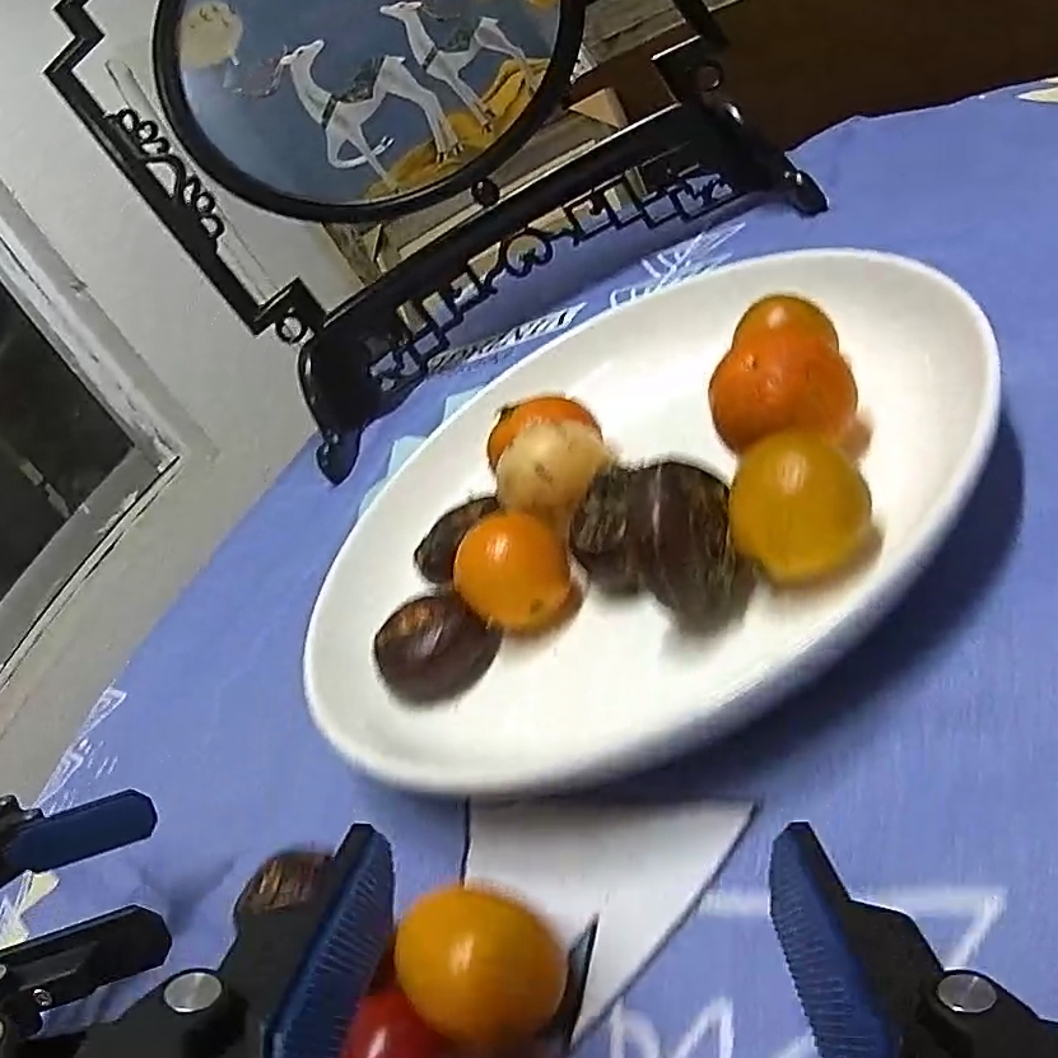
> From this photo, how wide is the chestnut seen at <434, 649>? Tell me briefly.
3.6 centimetres, roughly.
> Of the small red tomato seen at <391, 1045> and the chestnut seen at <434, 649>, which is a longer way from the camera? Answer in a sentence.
That would be the chestnut.
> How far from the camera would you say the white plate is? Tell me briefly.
Roughly 21.7 centimetres.
